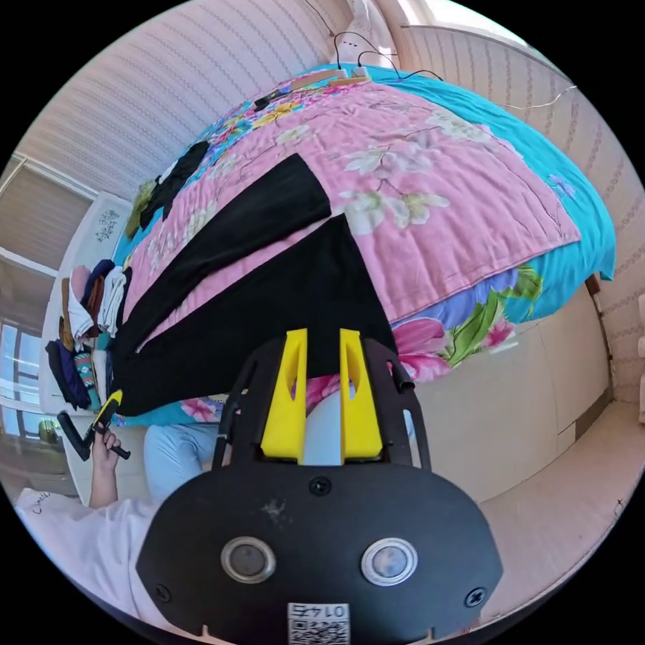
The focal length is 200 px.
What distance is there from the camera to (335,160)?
281 millimetres

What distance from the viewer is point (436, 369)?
218 mm

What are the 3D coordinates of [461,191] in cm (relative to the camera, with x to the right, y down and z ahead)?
(17.8, -17.0, 18.4)

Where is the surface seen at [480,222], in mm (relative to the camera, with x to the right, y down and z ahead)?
(181, -117, 167)

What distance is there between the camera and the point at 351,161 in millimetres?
266

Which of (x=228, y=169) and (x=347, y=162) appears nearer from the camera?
(x=347, y=162)

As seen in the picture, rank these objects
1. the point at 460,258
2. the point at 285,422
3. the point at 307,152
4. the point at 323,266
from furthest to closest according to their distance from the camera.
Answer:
the point at 307,152 → the point at 323,266 → the point at 460,258 → the point at 285,422

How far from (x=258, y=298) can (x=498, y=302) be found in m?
0.301

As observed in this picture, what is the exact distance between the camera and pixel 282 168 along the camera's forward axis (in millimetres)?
325

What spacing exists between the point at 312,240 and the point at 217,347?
8.54 inches

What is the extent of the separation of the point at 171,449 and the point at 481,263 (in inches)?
27.86

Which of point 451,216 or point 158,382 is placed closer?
point 451,216

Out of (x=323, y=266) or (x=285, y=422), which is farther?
(x=323, y=266)

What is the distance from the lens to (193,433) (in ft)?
1.474

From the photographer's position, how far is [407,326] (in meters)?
0.202

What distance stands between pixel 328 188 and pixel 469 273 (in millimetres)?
230

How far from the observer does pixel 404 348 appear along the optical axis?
211mm

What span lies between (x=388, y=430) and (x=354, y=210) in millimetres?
260

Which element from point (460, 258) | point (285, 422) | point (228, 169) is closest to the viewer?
point (285, 422)

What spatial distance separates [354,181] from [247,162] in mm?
343

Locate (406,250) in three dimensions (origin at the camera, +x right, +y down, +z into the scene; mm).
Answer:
(94, -82, 202)

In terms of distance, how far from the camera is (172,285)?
0.382 metres

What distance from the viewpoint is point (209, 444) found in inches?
18.77
